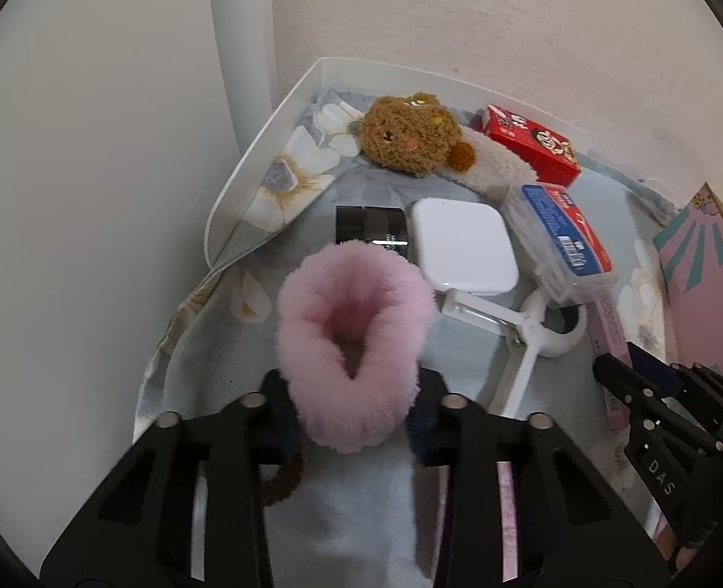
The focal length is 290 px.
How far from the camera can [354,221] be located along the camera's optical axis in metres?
0.16

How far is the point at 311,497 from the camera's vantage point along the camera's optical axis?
10.5 centimetres

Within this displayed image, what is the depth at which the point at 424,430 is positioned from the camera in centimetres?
7.3

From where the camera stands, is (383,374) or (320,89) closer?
(383,374)

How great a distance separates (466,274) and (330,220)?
0.285 ft

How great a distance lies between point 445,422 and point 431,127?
0.20m

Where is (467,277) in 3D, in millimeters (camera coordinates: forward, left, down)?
(148, -56, -9)

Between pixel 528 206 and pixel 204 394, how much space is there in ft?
0.72

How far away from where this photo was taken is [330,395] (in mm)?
79

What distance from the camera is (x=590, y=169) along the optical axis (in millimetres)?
266

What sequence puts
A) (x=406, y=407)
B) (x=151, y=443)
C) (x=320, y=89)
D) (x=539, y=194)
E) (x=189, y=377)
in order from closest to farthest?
(x=151, y=443) → (x=406, y=407) → (x=189, y=377) → (x=539, y=194) → (x=320, y=89)

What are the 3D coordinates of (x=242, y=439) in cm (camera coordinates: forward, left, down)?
(6.3, 3.0, 3.7)

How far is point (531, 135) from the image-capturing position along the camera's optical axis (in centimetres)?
21.1

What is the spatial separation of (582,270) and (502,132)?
0.14 m

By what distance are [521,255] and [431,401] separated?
0.13 metres

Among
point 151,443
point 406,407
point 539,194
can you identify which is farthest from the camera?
point 539,194

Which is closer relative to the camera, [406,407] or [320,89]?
[406,407]

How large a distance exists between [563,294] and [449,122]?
14.5 centimetres

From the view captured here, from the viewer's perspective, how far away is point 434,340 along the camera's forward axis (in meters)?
0.14

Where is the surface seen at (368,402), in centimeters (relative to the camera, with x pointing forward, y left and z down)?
(7.8, -0.2, 3.0)

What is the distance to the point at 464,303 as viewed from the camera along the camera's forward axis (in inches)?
5.62

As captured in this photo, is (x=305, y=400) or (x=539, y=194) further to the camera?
(x=539, y=194)

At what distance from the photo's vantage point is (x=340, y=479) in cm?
11.1
